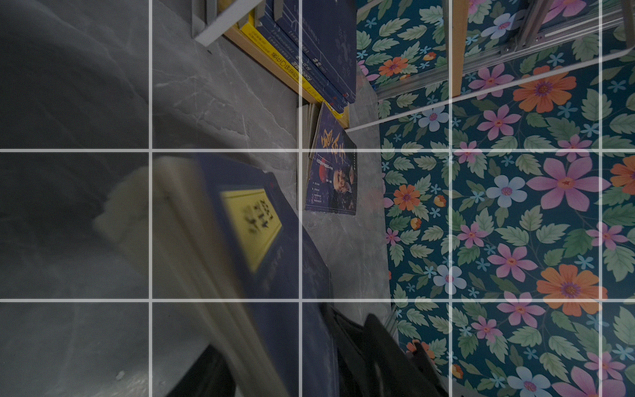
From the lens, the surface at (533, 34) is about 56 centimetres away.
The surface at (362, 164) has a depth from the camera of 60 centimetres.
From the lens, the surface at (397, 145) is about 82 centimetres away.
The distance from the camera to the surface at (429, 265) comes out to 75 centimetres.
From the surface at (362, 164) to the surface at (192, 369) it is 58 centimetres.
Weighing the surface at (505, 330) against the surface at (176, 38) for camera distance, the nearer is the surface at (176, 38).
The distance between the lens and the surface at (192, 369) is 7 centimetres.
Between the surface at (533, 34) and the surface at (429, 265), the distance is 65 centimetres.
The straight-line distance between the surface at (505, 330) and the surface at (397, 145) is 62 centimetres.
